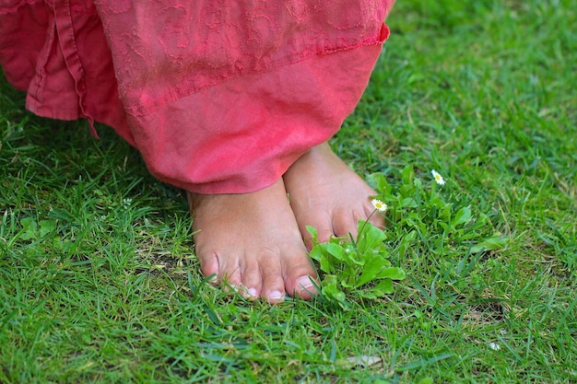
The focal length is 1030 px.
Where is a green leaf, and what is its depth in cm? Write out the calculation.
Position in the image: (490, 244)
Opposite edges: (471, 250), (508, 239)
Span in the image = √((508 − 471)² + (250 − 239)²) = 39 px
Real span ≈ 3.4 cm
Distance = focal length × real span ÷ span in the image = 1030 × 3.4 ÷ 39 = 89.8 cm
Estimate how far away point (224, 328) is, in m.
0.818
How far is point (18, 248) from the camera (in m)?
0.857
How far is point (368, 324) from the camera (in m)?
0.837
